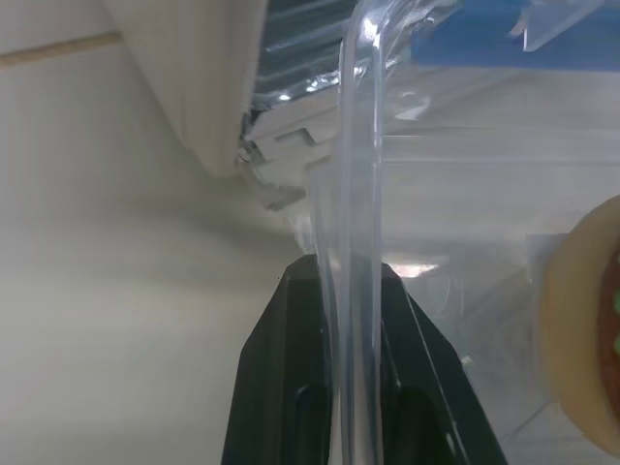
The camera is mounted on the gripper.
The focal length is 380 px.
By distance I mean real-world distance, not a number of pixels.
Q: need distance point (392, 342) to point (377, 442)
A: Measured in 3D, the distance from point (392, 342) to point (377, 442) is 1.7 centimetres.
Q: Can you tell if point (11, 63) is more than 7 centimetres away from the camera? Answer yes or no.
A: yes
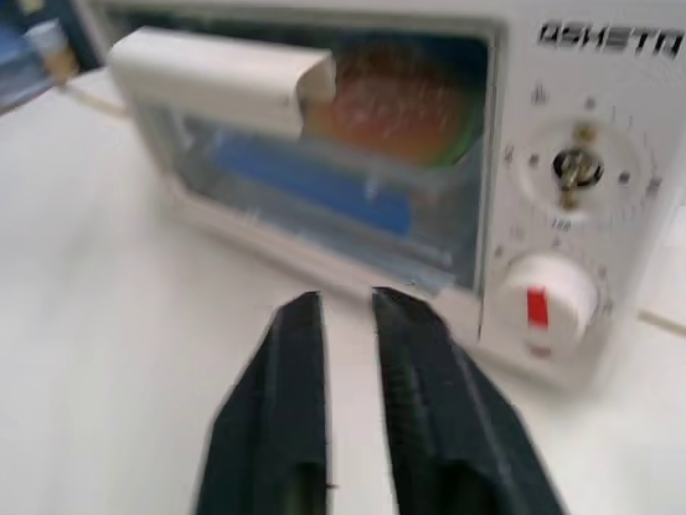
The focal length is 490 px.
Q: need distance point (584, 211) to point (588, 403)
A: Measured in 3D, the distance from point (584, 211) to point (588, 403) is 11.2 centimetres.
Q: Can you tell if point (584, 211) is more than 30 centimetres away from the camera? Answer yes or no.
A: no
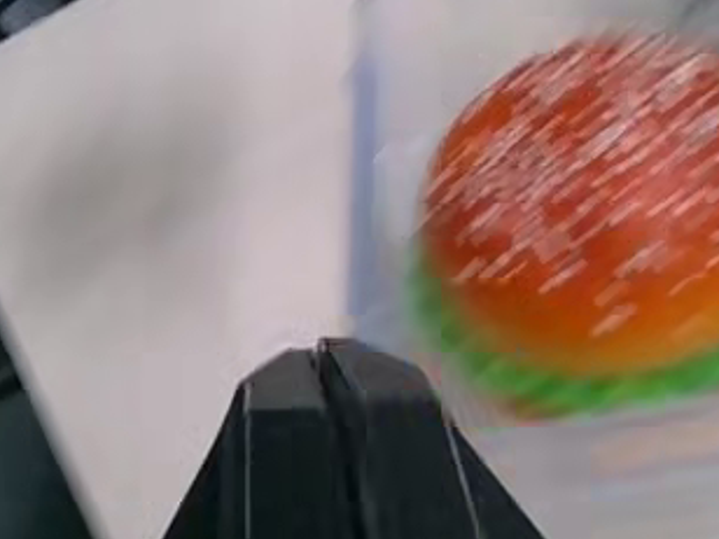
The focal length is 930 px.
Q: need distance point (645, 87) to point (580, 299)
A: Measured in 3D, the distance from point (645, 87) to point (580, 299) is 5.4 centimetres.
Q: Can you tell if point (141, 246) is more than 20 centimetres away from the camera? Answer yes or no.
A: yes
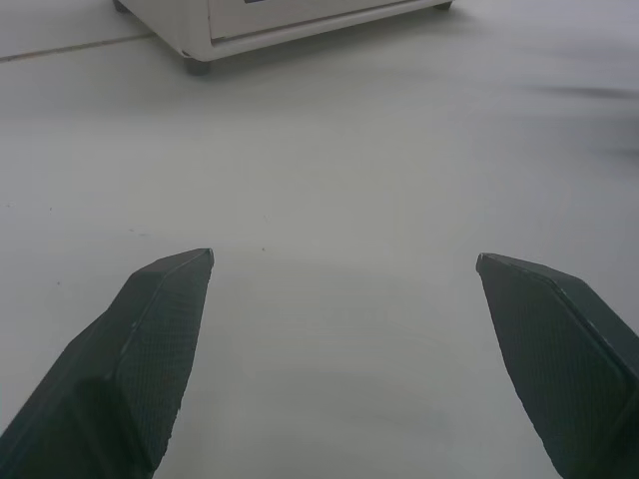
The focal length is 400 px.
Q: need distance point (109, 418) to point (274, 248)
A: Measured in 3D, the distance from point (109, 418) to point (274, 248) is 10.1 centimetres.
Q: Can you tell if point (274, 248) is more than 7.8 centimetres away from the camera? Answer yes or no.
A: yes
